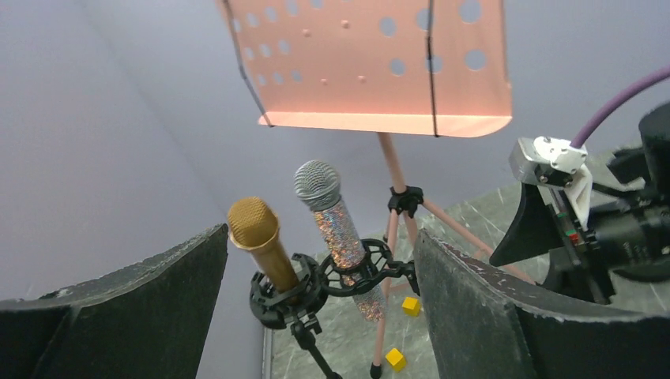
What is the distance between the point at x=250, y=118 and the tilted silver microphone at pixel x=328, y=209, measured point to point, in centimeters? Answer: 45.0 cm
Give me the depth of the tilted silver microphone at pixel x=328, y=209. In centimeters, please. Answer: 36.6 cm
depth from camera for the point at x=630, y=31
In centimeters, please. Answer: 71.6 cm
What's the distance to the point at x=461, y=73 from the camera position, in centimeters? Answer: 33.1 cm
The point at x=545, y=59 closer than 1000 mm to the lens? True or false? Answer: true
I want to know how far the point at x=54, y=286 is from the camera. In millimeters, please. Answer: 360 mm
